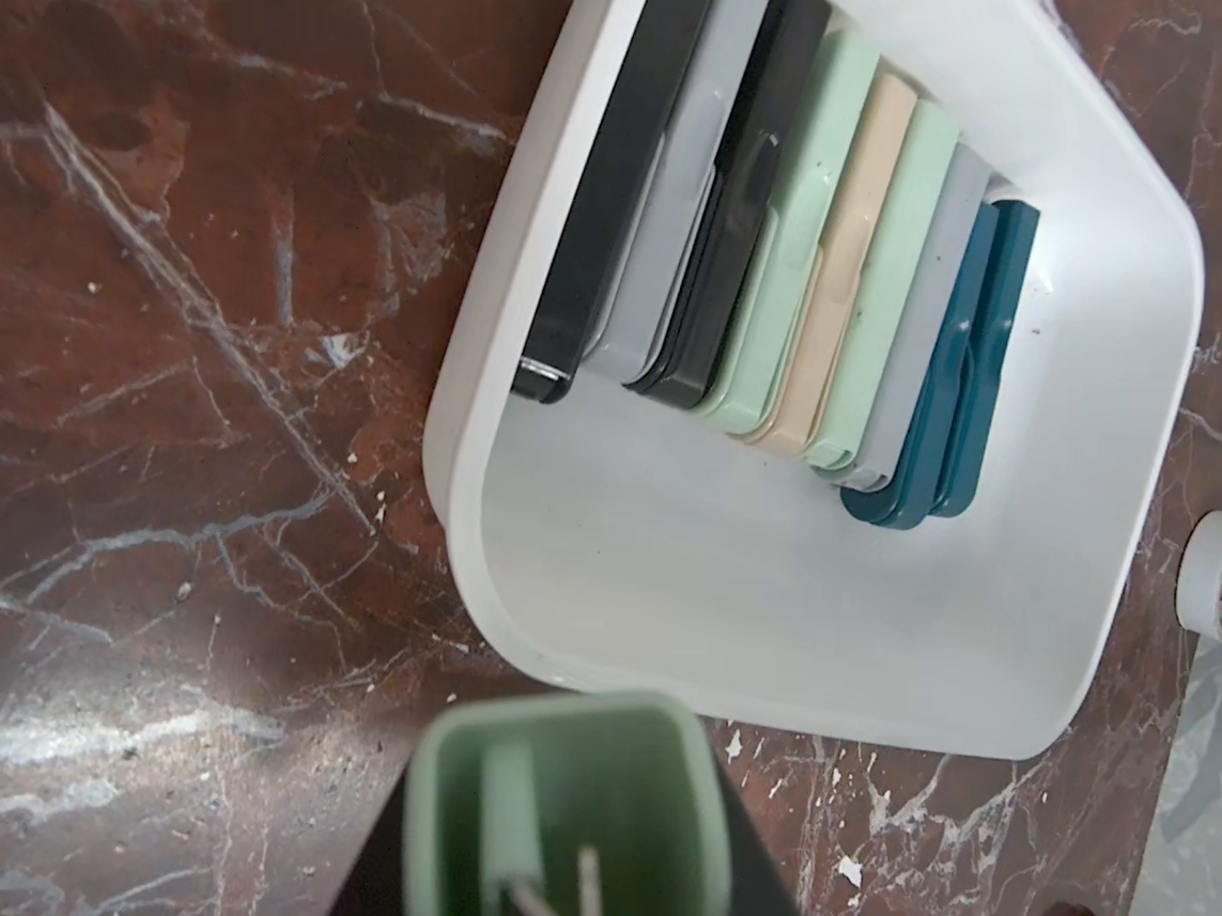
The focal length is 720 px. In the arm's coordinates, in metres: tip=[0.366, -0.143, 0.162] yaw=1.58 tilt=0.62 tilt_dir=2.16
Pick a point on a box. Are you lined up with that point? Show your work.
Box: at (1097, 176)
Going straight down, the gripper lands at: (314, 479)
Error right in the picture ≈ 0.329 m
Error up in the picture ≈ 0.098 m
Picture right, in the arm's axes = (cos(yaw), sin(yaw)) = (cos(1.58), sin(1.58)) = (-0.009, 1.000)
Picture up, in the arm's axes = (-sin(yaw), cos(yaw)) = (-1.000, -0.009)
Move = error right * picture right + error up * picture up = 0.329 * (-0.009, 1.000) + 0.098 * (-1.000, -0.009) = (-0.101, 0.328) m
New position = tip + move = (0.366, -0.143) + (-0.101, 0.328) = (0.265, 0.185) m
Distance to move = sqrt((-0.101)^2 + 0.328^2) = 0.343 m
Lined up (within 0.02 m)? 0.343 >= 0.02, so no
